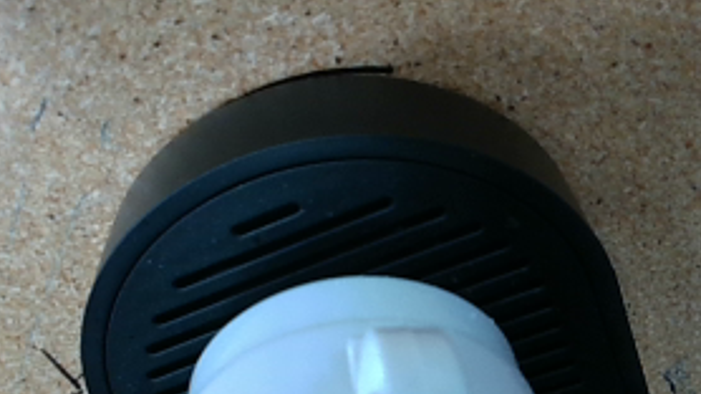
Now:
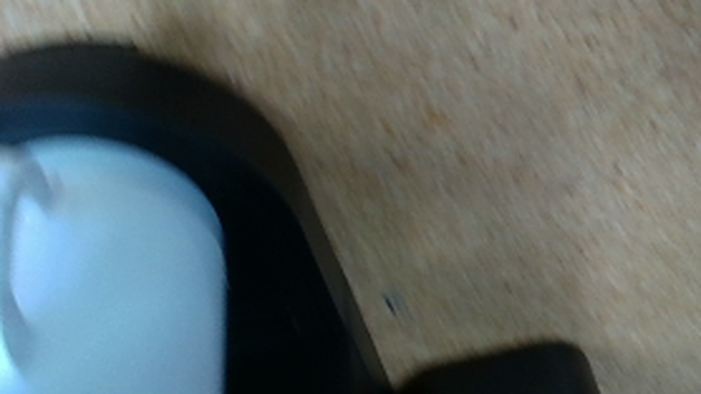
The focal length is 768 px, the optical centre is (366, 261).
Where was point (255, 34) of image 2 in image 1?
[538, 38]
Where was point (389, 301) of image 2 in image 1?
[671, 380]
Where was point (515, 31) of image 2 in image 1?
out of view
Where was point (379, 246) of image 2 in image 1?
[664, 307]
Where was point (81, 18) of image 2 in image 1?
[331, 41]
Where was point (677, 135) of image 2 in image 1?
out of view
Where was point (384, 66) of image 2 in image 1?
[695, 64]
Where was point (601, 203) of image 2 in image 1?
out of view
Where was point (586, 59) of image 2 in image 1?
out of view
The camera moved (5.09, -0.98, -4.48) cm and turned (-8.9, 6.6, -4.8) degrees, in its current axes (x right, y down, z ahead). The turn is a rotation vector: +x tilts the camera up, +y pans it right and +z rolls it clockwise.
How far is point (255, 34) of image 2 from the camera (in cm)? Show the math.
Same point in image 1: (538, 38)
Lens distortion: small
With the camera's turn undone = (538, 38) rotated by (8.9, -6.6, 4.8) degrees = (478, -80)
Shift in x = 478 − 255 = 223 px
Pixels from centre = 478 − 366 = 112 px
Depth = (focal length × move right − pixels from centre × move ahead) / shift = (768 × 5.09 − 112 × (-4.48)) / 223 = (3909.12 − (-501.76)) / 223 = 4410.88 / 223 = 19.8 cm
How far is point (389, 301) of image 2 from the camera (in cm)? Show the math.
Same point in image 1: (671, 380)
Lens distortion: small
With the camera's turn undone = (671, 380) rotated by (8.9, -6.6, 4.8) degrees = (564, 278)
Shift in x = 564 − 389 = 175 px
Pixels from centre = 564 − 366 = 198 px
Depth = (focal length × move right − pixels from centre × move ahead) / shift = (768 × 5.09 − 198 × (-4.48)) / 175 = (3909.12 − (-887.04)) / 175 = 4796.16 / 175 = 27.4 cm
